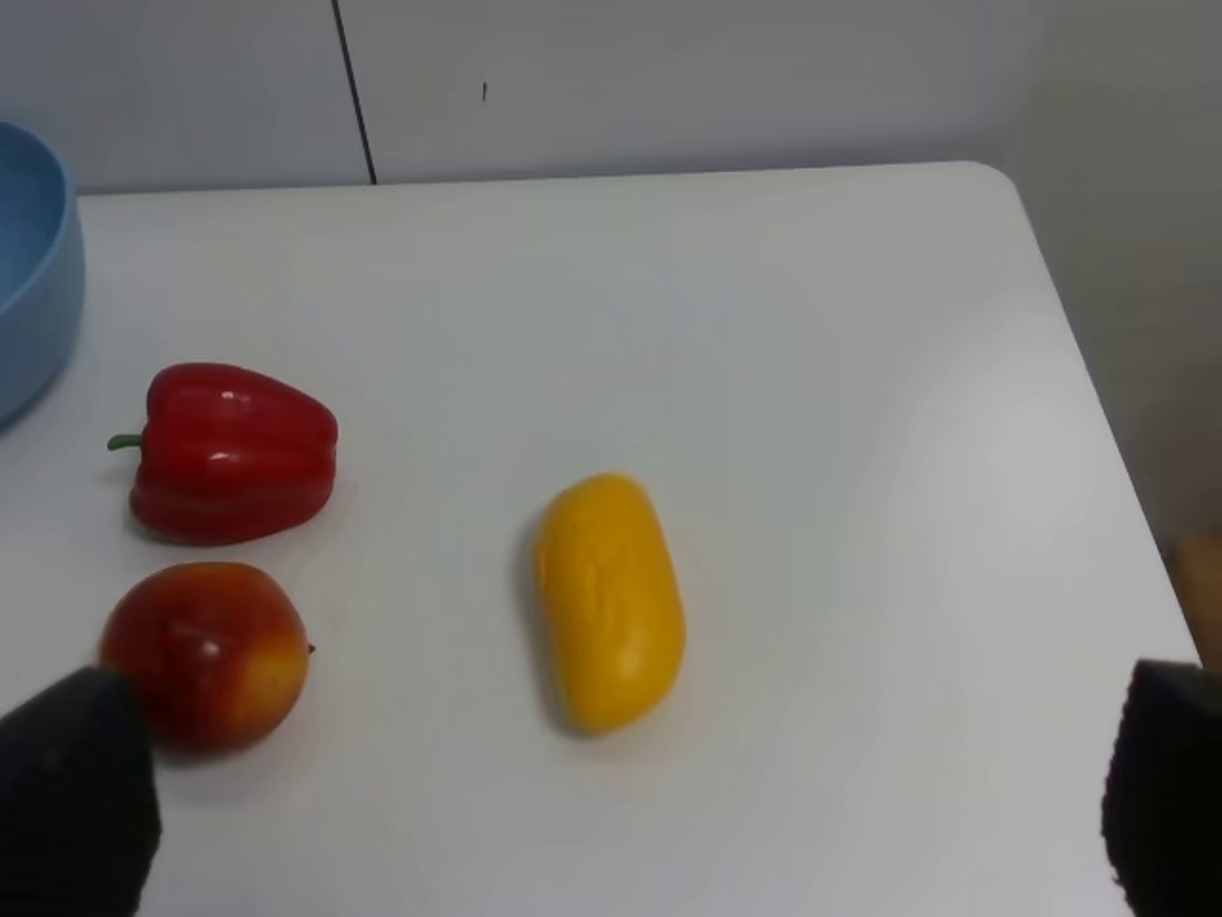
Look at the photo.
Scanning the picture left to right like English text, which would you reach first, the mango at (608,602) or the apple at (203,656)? the apple
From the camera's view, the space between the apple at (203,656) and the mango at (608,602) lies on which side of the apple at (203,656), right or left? right
